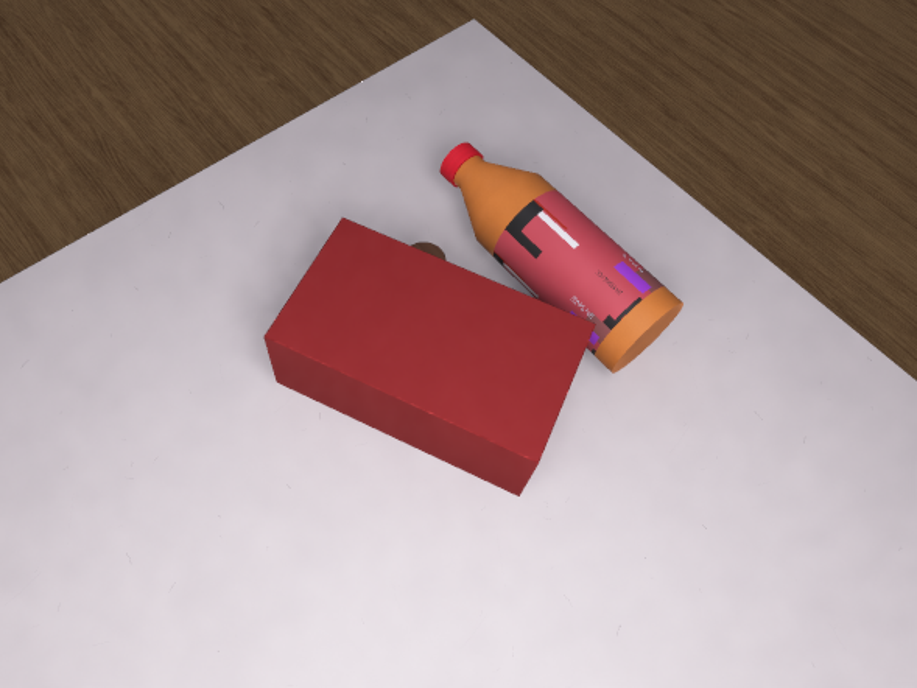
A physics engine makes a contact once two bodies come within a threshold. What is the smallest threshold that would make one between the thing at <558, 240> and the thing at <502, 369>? Around 0.7 centimetres.
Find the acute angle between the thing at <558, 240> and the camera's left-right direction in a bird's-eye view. Around 49 deg.
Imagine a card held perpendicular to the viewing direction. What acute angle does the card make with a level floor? Around 27 deg.
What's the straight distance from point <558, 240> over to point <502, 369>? Around 10.2 centimetres.
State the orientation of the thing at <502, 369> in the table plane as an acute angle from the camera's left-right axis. Around 24 deg.
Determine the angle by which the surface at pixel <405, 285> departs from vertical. Around 90 deg.
